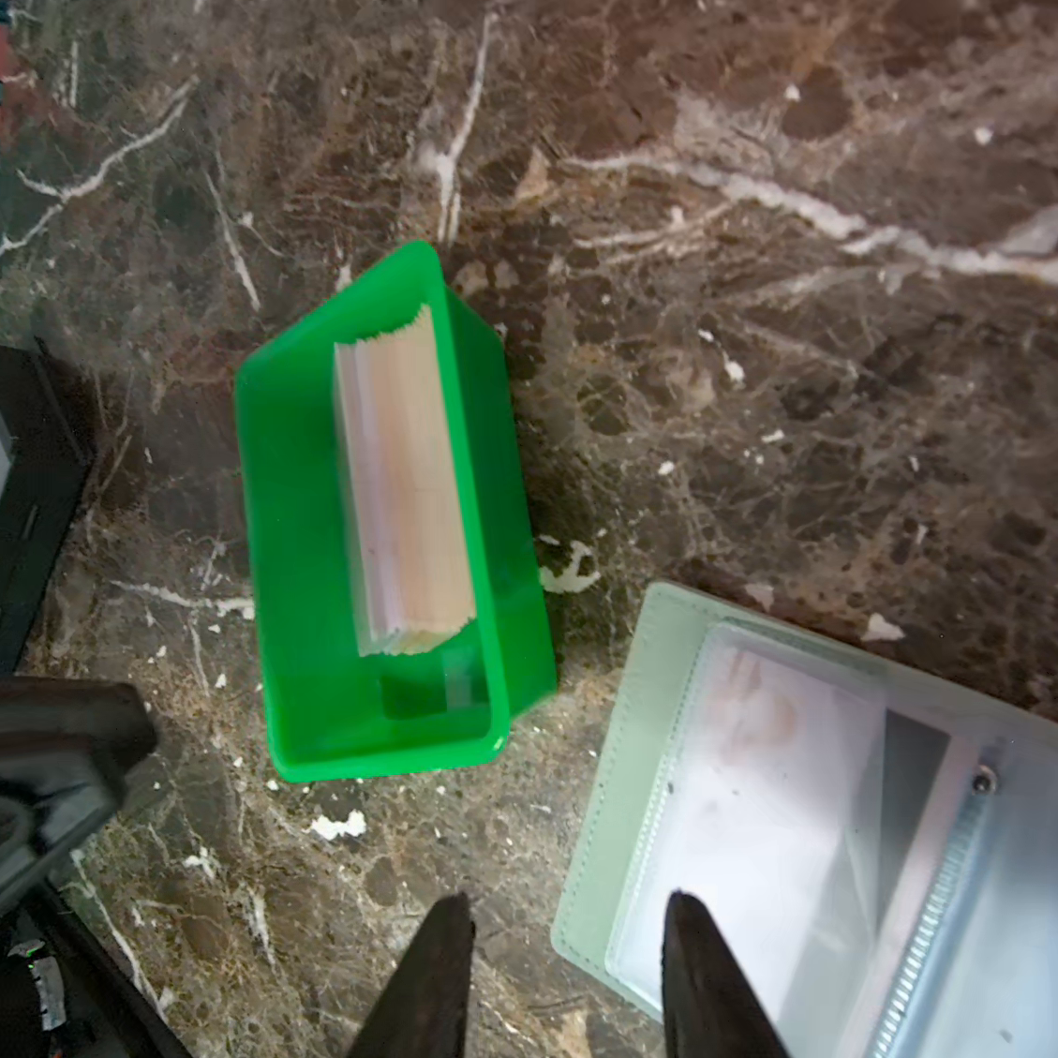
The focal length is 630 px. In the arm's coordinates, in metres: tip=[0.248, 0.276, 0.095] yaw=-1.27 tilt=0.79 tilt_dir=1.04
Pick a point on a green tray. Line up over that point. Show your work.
Green tray: at (364, 718)
Going straight down, the gripper lands at: (718, 814)
Offset right in the image ≈ -0.130 m
Offset up in the image ≈ 0.013 m
Image right, in the arm's axes = (cos(yaw), sin(yaw)) = (cos(-1.27), sin(-1.27)) = (0.296, -0.955)
Image up, in the arm's axes = (-sin(yaw), cos(yaw)) = (0.955, 0.296)
Move = offset right * image right + offset up * image up = -0.130 * (0.296, -0.955) + 0.013 * (0.955, 0.296) = (-0.026, 0.128) m
Goal = tip + move = (0.248, 0.276) + (-0.026, 0.128) = (0.222, 0.404) m
Distance to move = sqrt((-0.026)^2 + 0.128^2) = 0.131 m
Lined up before the move (within 0.02 m)? 0.131 >= 0.02, so no
